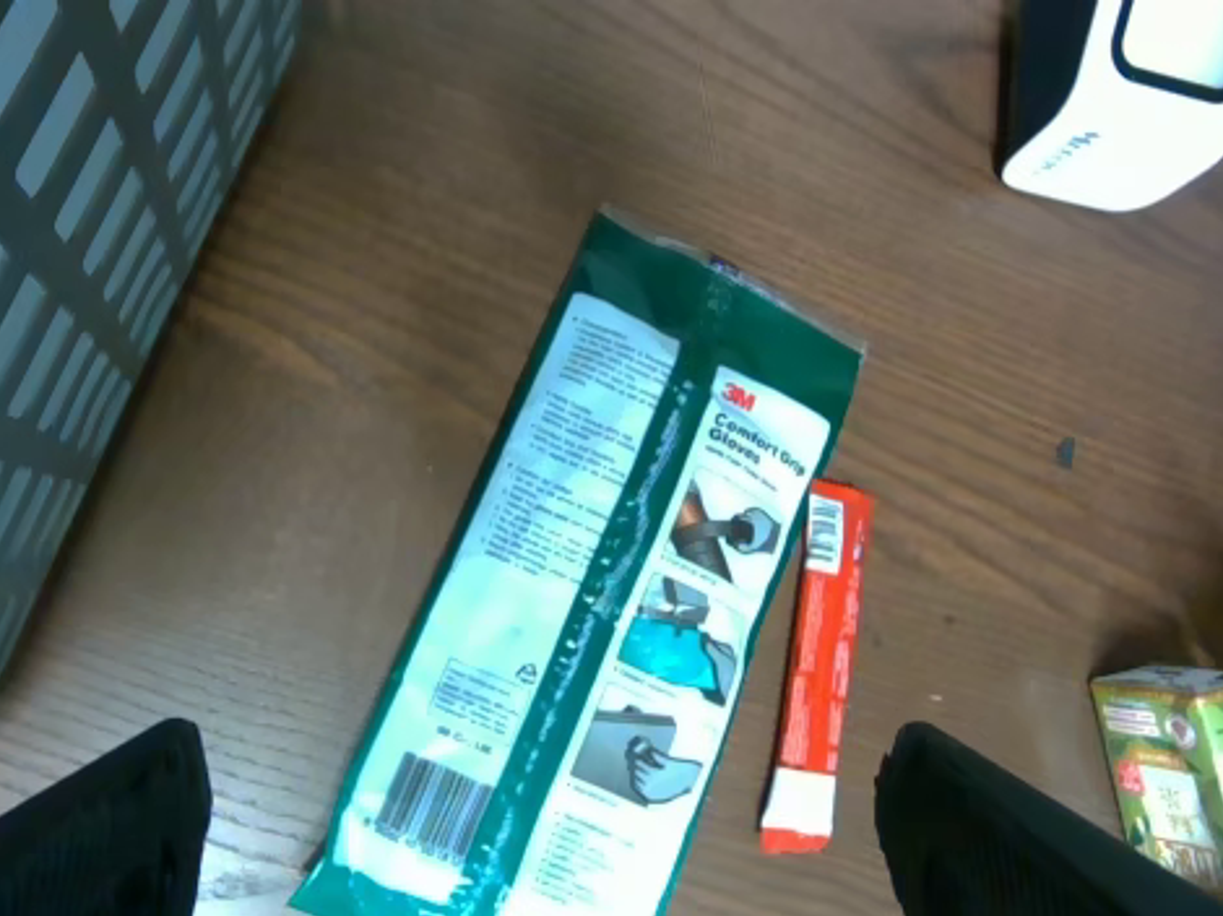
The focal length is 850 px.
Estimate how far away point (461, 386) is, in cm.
35.0
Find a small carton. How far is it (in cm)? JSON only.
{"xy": [1187, 719], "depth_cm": 34.6}
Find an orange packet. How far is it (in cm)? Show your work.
Position in the image: (839, 506)
Endpoints: (793, 853), (840, 486)
Size in pixels = √((840 − 793)² + (853 − 486)²) = 370 px
Physical size ≈ 15.6 cm
Distance = focal length × physical size ÷ size in pixels = 850 × 15.6 ÷ 370 = 35.8 cm
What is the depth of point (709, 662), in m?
0.343
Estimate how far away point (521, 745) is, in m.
0.323
